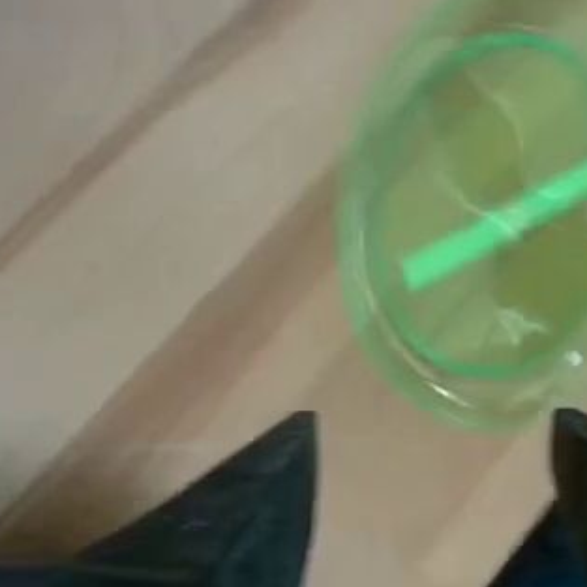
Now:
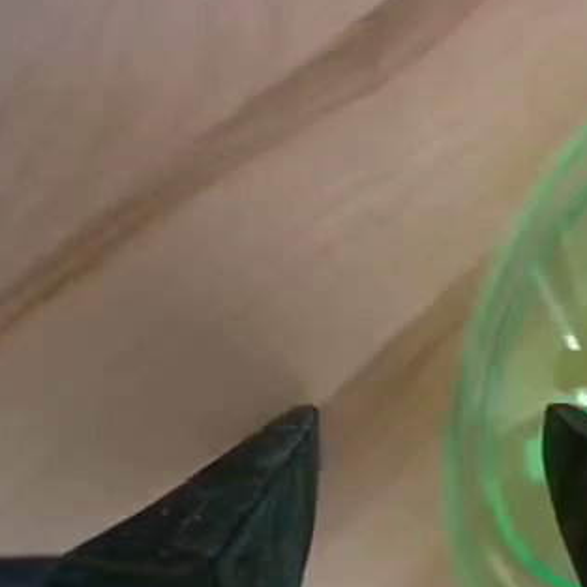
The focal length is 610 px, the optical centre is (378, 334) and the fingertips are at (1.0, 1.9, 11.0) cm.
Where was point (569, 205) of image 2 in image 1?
[396, 109]
